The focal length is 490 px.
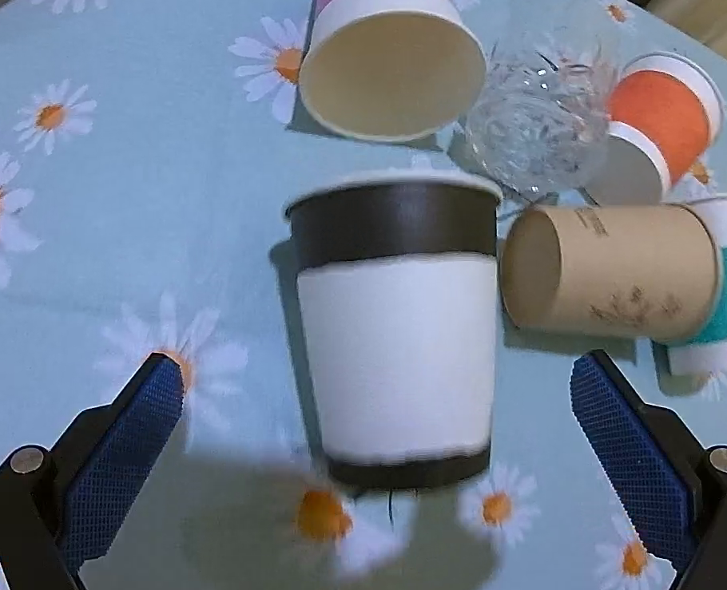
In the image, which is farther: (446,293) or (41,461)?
(446,293)

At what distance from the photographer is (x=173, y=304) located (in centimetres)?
17.2

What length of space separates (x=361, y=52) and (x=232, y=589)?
204 mm

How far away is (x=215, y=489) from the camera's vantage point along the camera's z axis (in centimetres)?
16.2

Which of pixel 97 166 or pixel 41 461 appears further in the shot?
pixel 97 166

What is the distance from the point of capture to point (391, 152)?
0.22 metres

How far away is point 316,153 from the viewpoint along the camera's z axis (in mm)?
206

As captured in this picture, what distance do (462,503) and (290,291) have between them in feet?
0.37

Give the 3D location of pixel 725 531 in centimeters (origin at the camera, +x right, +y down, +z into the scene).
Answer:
(5.2, 3.8, 5.3)

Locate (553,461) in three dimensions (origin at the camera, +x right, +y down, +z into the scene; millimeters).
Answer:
(86, 79, 208)

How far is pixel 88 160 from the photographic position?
17.1 centimetres

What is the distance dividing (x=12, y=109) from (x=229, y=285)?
0.412 ft

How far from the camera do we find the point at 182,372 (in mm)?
168

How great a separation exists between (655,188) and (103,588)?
0.980 feet

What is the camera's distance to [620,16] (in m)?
0.33

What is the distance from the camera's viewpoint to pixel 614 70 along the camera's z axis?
196mm

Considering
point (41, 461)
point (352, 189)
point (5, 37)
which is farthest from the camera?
point (5, 37)

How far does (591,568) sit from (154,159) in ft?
0.91

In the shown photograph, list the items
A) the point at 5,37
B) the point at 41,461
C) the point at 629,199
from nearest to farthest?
the point at 41,461, the point at 5,37, the point at 629,199

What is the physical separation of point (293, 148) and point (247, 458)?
127 mm

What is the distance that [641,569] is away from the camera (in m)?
0.21

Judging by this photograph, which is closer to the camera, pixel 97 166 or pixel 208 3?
pixel 97 166

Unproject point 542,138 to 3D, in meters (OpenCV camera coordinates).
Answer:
(0.079, -0.067, 0.198)
